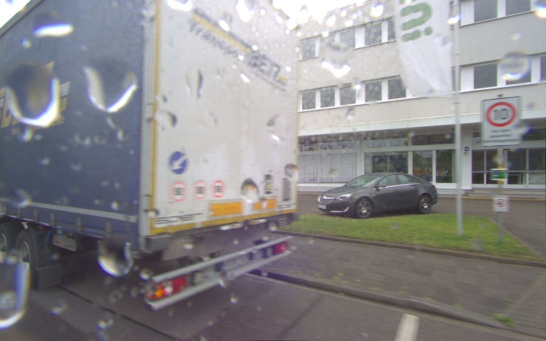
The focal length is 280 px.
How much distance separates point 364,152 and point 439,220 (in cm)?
1086

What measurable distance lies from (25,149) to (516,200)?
714 inches

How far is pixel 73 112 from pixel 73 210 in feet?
3.19

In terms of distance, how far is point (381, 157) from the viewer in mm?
26956

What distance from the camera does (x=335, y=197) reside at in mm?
9001

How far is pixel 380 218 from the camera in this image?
30.8ft

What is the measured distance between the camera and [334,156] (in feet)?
64.6

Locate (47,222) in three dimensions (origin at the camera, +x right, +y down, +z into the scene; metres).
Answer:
(-2.62, 0.52, 3.23)

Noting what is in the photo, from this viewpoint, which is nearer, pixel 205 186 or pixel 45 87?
pixel 205 186

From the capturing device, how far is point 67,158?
295 centimetres

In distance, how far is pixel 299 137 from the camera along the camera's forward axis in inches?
163

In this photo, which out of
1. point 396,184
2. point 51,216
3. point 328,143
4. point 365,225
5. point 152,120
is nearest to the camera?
point 152,120

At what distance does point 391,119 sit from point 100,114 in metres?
17.9

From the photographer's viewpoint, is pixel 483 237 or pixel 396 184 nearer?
pixel 483 237

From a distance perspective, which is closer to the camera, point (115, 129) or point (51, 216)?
point (115, 129)

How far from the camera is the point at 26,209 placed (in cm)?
345

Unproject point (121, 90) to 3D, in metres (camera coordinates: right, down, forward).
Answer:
(-1.30, -0.70, 2.38)

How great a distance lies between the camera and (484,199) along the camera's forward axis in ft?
46.2

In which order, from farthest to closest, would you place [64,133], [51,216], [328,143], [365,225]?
[328,143] → [365,225] → [51,216] → [64,133]

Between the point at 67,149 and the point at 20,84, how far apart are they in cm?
188

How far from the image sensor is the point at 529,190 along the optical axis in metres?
14.5

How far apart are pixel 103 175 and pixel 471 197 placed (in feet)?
56.5

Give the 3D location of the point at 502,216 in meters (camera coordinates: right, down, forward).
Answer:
(7.82, 1.33, 9.54)
